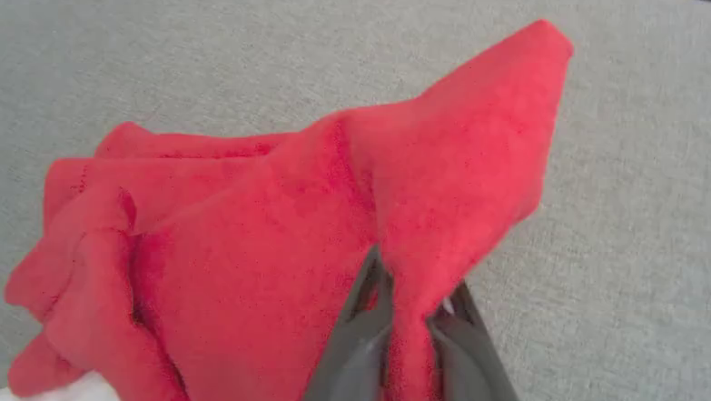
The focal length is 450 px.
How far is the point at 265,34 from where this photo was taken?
276 millimetres

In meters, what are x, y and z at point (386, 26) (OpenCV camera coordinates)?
(0.019, -0.103, 0.270)

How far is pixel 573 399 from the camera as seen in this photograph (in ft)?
0.529

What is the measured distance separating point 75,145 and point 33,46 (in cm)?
9.9

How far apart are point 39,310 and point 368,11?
22.7cm

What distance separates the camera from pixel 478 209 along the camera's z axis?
3.58 inches

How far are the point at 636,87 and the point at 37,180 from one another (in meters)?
0.317

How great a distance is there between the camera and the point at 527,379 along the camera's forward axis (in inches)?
6.55

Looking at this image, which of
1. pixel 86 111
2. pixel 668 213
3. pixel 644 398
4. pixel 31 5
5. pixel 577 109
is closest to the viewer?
pixel 644 398

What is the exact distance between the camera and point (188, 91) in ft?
0.849

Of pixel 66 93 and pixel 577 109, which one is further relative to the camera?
pixel 66 93

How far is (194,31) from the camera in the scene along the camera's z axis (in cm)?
28.5

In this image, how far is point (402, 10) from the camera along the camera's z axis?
0.277 metres

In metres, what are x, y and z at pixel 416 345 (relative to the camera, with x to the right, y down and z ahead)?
(0.011, 0.026, 0.079)

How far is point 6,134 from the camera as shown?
0.856ft

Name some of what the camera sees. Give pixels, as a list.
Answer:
- garment (247, 270)

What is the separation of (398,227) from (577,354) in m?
0.121

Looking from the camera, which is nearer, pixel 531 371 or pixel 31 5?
pixel 531 371
